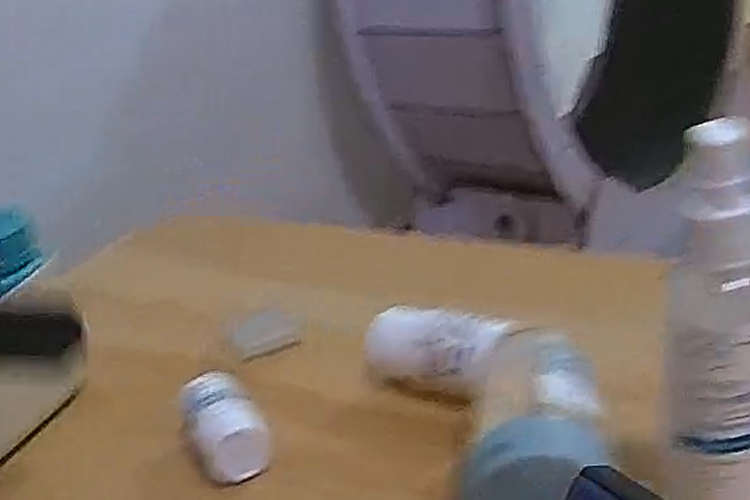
Is there more horizontal room between the small white bottle located at column 223, row 422 and the right edge of the photo than between it and the left edge?
yes
If you push the cream container located at column 8, row 405 toward the centre of the photo, on which side of it are you, right or left?
left
